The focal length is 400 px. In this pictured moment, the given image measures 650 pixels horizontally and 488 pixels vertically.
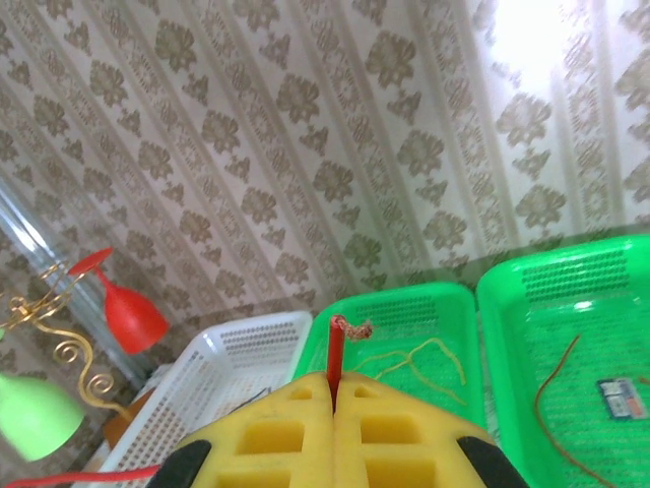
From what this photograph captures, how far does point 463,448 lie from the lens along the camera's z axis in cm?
6.1

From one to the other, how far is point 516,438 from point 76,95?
78.0 centimetres

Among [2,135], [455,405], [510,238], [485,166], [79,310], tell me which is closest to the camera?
[455,405]

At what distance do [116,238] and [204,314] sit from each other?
9.26 inches

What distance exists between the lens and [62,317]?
2.772 feet

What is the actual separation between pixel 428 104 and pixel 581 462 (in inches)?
18.16

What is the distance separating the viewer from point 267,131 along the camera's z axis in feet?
2.002

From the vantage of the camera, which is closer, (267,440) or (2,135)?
(267,440)

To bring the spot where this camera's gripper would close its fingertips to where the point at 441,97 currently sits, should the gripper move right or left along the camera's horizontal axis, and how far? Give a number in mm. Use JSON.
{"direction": "right", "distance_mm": 152}

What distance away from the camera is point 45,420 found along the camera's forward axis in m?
0.525

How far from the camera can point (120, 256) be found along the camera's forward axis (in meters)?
0.813

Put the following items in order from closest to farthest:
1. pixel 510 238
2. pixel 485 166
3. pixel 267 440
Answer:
1. pixel 267 440
2. pixel 485 166
3. pixel 510 238

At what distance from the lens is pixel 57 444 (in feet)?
1.755

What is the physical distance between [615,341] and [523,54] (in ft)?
1.280

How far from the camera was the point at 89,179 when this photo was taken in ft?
2.383

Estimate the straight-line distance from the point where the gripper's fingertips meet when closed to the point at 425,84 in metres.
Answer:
0.520

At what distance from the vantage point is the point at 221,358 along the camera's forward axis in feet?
2.546

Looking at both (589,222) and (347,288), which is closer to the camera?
(589,222)

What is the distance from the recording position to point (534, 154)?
0.547 meters

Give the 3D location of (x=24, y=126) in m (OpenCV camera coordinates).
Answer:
(-0.538, -0.208, 0.695)

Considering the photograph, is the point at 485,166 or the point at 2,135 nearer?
the point at 485,166

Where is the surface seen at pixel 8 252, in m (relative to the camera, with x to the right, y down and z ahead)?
(-0.634, 0.018, 0.778)

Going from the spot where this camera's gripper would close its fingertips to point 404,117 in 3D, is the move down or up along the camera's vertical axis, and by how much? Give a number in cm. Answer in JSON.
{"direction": "up", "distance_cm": 21.4}

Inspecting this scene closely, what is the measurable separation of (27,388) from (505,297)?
678mm

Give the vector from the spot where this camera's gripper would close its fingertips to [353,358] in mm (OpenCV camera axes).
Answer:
(44, 162, 591)

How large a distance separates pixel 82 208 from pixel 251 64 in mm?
461

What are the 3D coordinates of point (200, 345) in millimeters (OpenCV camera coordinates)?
(-243, 193, 755)
